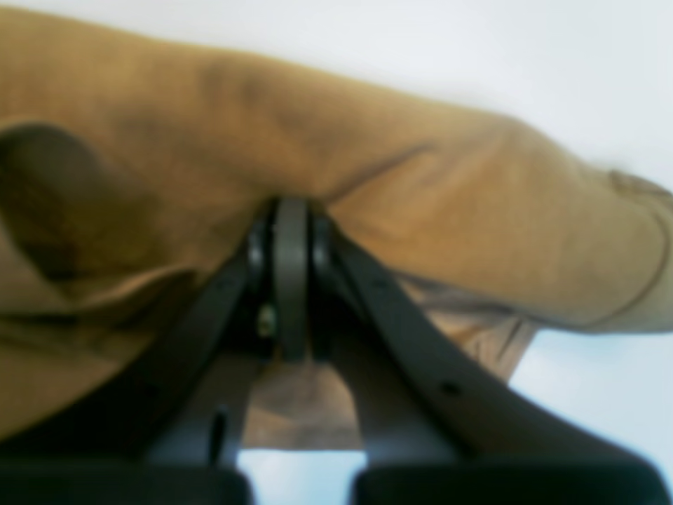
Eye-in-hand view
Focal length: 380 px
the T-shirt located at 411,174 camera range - 11.8 cm
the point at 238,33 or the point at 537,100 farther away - The point at 537,100
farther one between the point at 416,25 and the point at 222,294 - The point at 416,25
